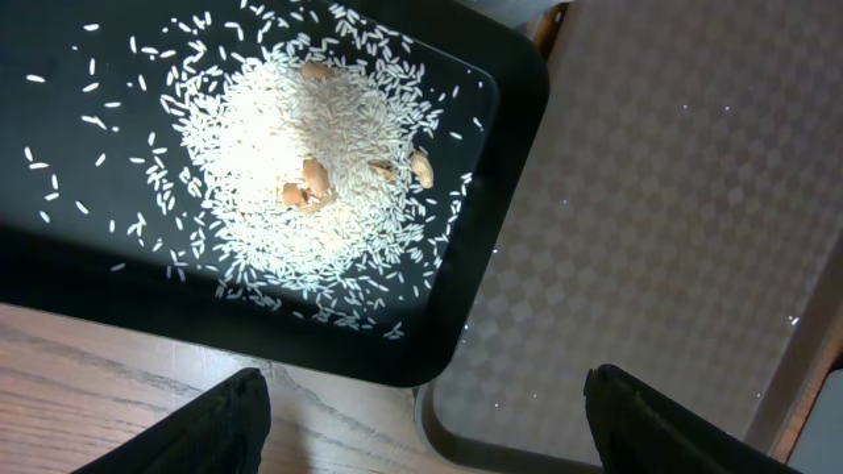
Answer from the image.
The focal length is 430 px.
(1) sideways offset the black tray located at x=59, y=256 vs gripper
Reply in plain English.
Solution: Roughly 18 centimetres to the left for the black tray located at x=59, y=256.
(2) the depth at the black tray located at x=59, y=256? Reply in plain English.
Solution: It's about 21 centimetres away.
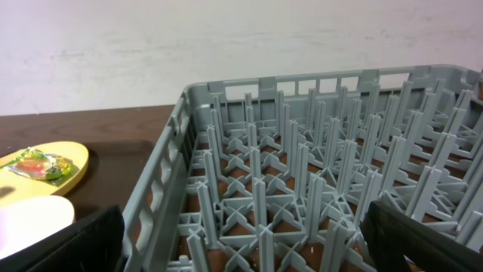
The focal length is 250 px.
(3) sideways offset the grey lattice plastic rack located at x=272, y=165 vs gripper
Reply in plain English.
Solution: Roughly 5 centimetres to the right for the grey lattice plastic rack located at x=272, y=165.
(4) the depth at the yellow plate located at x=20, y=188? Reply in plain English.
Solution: It's about 38 centimetres away.
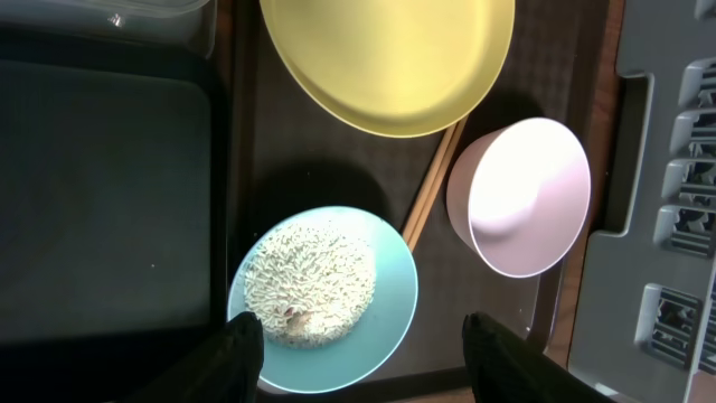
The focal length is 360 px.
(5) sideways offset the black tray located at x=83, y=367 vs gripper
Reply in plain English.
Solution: Roughly 17 centimetres to the left for the black tray located at x=83, y=367.
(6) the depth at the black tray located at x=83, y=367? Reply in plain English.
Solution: It's about 22 centimetres away.
